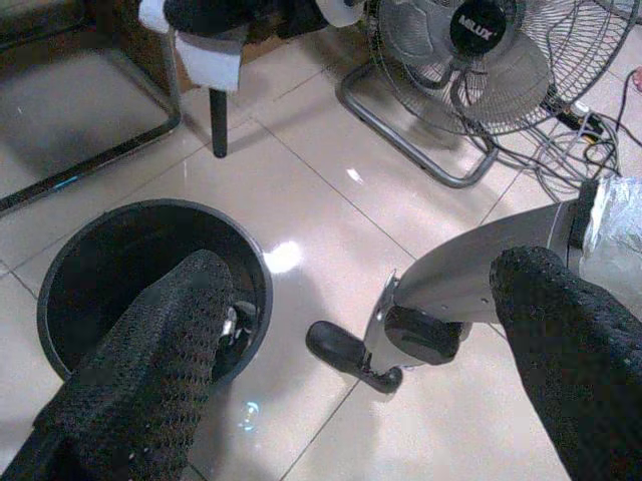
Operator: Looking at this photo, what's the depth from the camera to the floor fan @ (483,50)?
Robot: 757 millimeters.
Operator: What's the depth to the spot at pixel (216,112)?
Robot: 766 millimeters.
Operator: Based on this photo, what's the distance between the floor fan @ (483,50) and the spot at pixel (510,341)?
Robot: 801 millimeters.
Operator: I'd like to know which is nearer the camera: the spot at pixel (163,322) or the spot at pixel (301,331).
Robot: The spot at pixel (163,322).
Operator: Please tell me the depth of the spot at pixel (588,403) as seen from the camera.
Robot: 66 millimeters.
